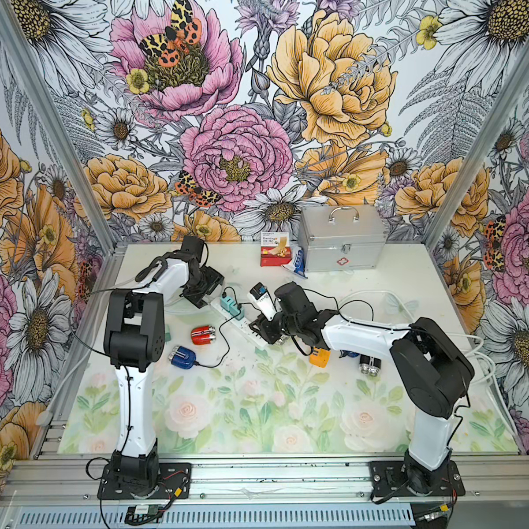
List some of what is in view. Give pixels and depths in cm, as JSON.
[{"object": "teal USB charger", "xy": [228, 304], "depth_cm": 98.8}, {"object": "aluminium front rail", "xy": [88, 481], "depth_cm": 75.2}, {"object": "blue white tissue pack", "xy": [296, 265], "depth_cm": 112.6}, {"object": "red white bandage box", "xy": [275, 249], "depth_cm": 116.9}]
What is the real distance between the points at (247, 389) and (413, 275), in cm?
69.5
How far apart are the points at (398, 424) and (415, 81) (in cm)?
87.8
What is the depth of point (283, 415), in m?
0.851
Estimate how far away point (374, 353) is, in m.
0.591
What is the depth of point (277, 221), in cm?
120.7
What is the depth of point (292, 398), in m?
0.879
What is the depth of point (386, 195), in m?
1.128
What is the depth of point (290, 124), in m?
0.937
